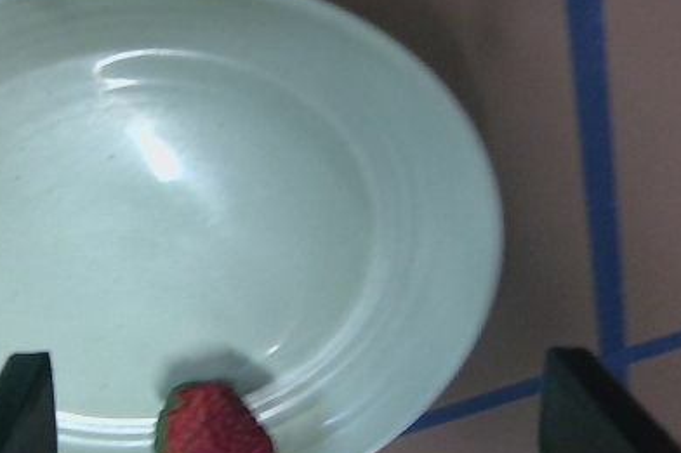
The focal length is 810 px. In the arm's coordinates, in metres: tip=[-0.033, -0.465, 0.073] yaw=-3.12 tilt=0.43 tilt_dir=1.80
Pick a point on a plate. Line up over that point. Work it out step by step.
Plate: pixel (157, 176)
Where the gripper would land: (257, 147)
Offset right in the image ≈ -0.027 m
Offset up in the image ≈ -0.007 m
Image right, in the arm's axes = (cos(yaw), sin(yaw)) = (cos(-3.12), sin(-3.12)) = (-1.000, -0.022)
Image up, in the arm's axes = (-sin(yaw), cos(yaw)) = (0.022, -1.000)
Move = offset right * image right + offset up * image up = -0.027 * (-1.000, -0.022) + (-0.007) * (0.022, -1.000) = (0.027, 0.008) m
New position = tip + move = (-0.033, -0.465) + (0.027, 0.008) = (-0.006, -0.457) m
Length of the move = sqrt(0.027^2 + 0.008^2) = 0.028 m
Lined up to begin with (within 0.02 m)? 0.028 >= 0.02, so no
